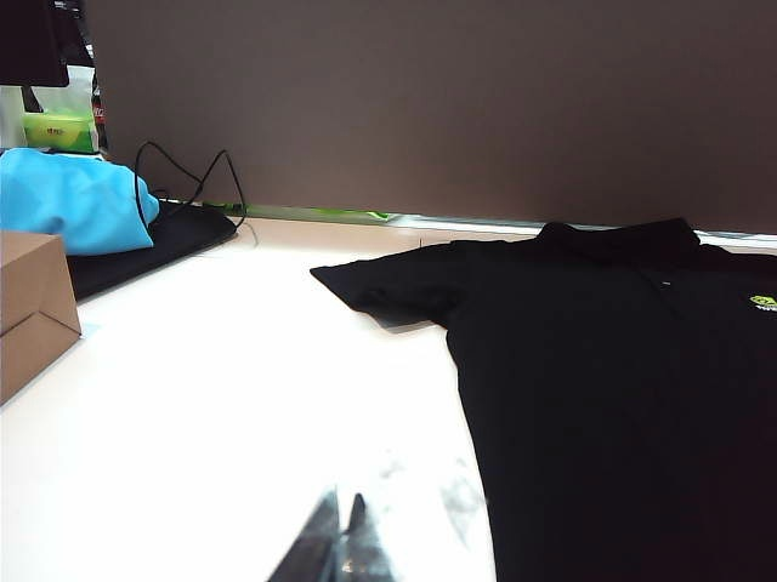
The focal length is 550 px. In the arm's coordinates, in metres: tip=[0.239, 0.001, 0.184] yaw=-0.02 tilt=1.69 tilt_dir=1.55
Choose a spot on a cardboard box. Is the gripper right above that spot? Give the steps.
Cardboard box: pixel (33, 308)
Where the gripper would land: below the picture
Error right in the picture ~ -0.251 m
Error up in the picture ~ 0.289 m
Picture right, in the arm's axes = (cos(yaw), sin(yaw)) = (cos(-0.02), sin(-0.02)) = (1.000, -0.020)
Picture up, in the arm's axes = (-sin(yaw), cos(yaw)) = (0.020, 1.000)
Move = error right * picture right + error up * picture up = -0.251 * (1.000, -0.020) + 0.289 * (0.020, 1.000) = (-0.245, 0.294) m
Goal = tip + move = (0.239, 0.001) + (-0.245, 0.294) = (-0.006, 0.295) m
Distance to move = sqrt((-0.245)**2 + 0.294**2) = 0.383 m
Lined up (within 0.02 m)? 0.383 >= 0.02, so no
